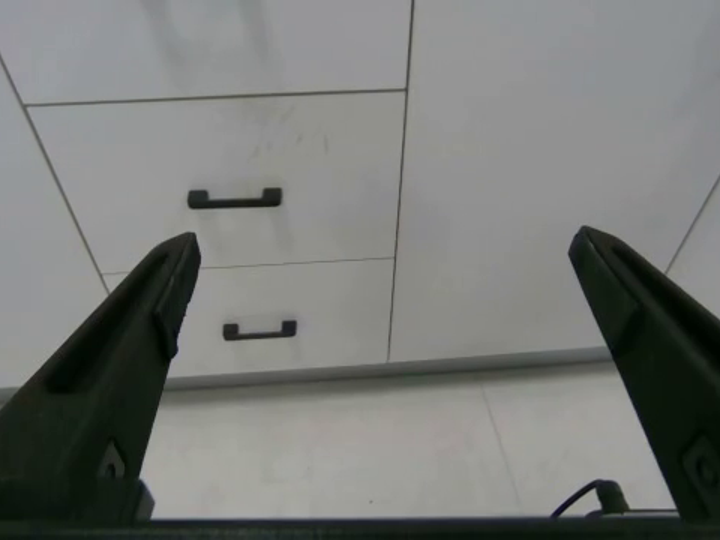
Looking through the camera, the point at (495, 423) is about 32 inches away.
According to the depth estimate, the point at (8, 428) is 3 inches from the camera.
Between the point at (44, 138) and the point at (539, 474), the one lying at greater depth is the point at (539, 474).
